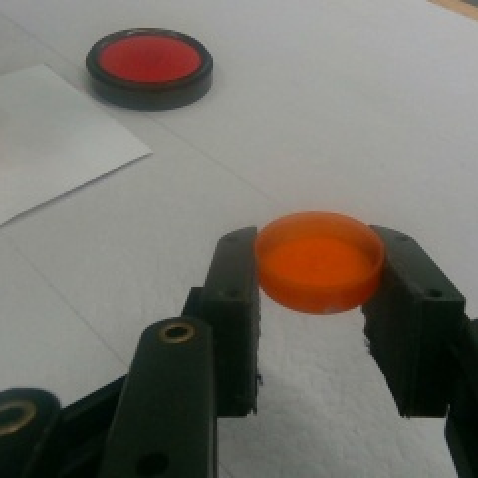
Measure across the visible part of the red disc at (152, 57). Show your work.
Real span ≈ 5.4 cm
Edge pixels: (100, 57), (200, 57)
Span in pixels = 200 - 100 = 100 px
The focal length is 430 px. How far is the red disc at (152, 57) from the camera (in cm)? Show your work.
Depth = focal length × real span / span in pixels = 430 × 5.4 / 100 = 23.2 cm
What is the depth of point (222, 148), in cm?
21.4
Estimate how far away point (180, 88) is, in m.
0.23
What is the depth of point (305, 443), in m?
0.13
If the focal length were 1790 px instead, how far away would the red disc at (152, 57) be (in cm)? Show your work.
Depth = focal length × real span / span in pixels = 1790 × 5.4 / 100 = 96.7 cm
